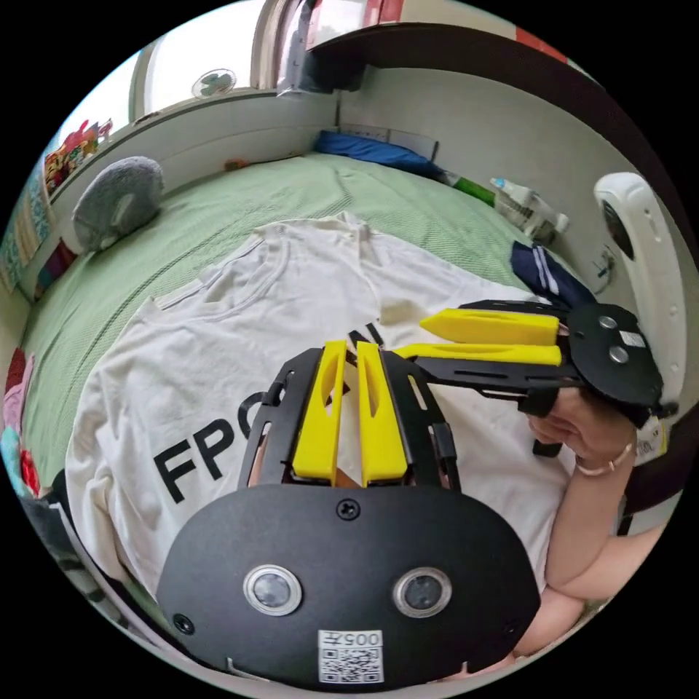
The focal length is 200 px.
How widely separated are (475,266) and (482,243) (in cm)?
13.1

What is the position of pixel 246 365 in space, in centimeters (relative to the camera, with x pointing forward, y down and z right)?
(17.3, 0.8, -9.9)

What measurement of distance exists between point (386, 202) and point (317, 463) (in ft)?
1.669

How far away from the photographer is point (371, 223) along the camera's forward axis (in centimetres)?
31.9

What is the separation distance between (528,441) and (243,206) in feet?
2.210

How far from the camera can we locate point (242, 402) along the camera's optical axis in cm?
15.9

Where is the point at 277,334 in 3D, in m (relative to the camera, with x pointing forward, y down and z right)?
(0.191, -0.021, -0.074)

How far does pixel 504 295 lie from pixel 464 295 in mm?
88

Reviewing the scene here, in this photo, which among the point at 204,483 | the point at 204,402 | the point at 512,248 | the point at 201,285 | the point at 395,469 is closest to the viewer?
the point at 395,469

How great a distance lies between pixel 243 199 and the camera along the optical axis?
400mm

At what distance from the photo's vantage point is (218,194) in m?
0.446

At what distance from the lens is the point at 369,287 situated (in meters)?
0.233

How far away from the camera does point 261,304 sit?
0.204m

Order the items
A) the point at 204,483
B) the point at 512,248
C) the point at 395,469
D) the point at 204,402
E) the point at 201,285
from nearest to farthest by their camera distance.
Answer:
the point at 395,469 < the point at 204,483 < the point at 204,402 < the point at 201,285 < the point at 512,248

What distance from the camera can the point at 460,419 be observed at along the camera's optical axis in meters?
0.162

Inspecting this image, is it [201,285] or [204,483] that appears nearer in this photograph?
[204,483]

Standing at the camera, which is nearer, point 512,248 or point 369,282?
point 369,282

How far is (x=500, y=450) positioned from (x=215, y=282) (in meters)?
0.360

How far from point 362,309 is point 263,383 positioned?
4.89 inches

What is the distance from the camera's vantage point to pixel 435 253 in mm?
290

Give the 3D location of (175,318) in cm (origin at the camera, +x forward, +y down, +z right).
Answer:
(18.6, -4.5, -21.3)

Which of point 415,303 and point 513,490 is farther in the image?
point 415,303

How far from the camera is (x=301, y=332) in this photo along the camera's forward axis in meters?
0.196
